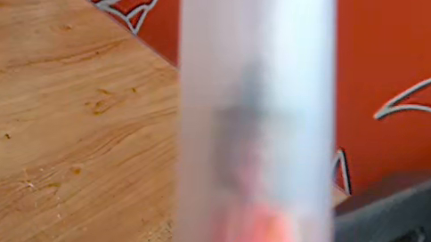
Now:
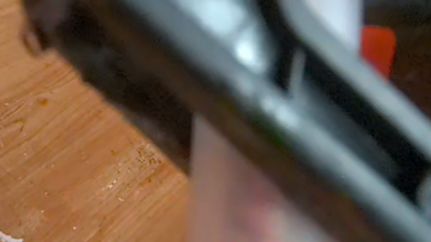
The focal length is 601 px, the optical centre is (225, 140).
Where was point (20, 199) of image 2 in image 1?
out of view
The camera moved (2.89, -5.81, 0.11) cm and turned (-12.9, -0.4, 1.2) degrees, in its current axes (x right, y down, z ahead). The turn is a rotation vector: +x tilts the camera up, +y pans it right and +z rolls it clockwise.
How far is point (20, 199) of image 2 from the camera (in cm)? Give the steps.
In image 1: out of view, so can't triangulate
Depth ≈ 43.7 cm
